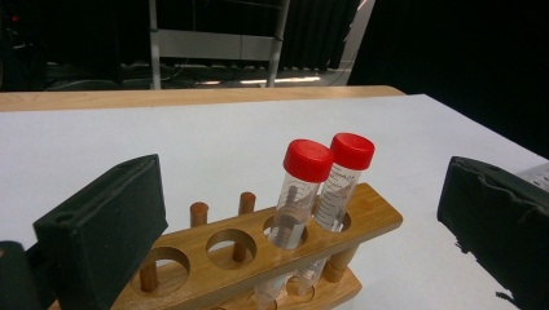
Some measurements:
Grasp planning: width of the red cap at (310,158)? Use a full sentence. The real width of the red cap at (310,158) is roughly 2.0 centimetres.
